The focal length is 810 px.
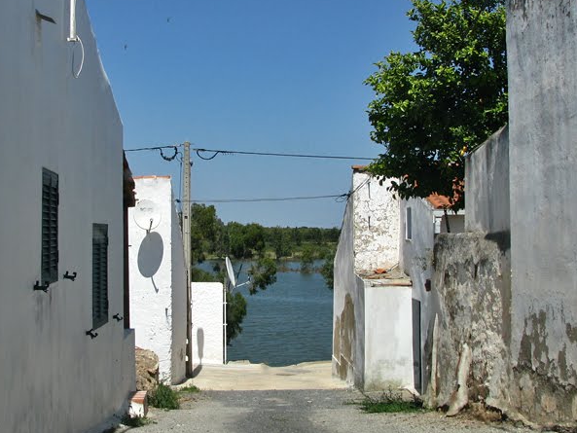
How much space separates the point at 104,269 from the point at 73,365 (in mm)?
2493

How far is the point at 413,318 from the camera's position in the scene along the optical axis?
16905 mm

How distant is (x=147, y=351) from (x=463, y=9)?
31.5 feet

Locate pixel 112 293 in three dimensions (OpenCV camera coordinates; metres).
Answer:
(-2.53, 1.10, 11.54)

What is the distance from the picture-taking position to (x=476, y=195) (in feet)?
34.8

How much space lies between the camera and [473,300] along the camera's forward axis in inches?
383

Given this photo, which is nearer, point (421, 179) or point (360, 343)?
point (421, 179)

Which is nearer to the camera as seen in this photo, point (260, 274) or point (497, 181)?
point (497, 181)

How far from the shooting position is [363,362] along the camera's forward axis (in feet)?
56.9

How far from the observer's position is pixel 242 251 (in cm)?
7038

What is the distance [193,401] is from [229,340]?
2143cm

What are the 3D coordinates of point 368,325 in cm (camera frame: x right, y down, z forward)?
(168, 230, 1715)

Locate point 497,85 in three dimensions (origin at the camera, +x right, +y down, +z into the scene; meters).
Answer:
(3.12, -1.96, 12.05)

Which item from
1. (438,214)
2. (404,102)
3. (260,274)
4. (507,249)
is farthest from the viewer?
(260,274)

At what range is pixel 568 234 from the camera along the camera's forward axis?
7616 millimetres

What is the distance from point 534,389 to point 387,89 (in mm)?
5352

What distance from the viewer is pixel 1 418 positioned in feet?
19.0

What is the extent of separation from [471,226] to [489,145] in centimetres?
135

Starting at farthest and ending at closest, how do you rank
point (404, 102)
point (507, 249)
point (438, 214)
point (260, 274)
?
point (260, 274)
point (438, 214)
point (404, 102)
point (507, 249)

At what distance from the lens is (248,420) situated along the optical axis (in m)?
11.1

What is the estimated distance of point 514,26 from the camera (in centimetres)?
833

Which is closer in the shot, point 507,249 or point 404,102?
point 507,249

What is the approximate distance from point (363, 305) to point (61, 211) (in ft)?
34.6
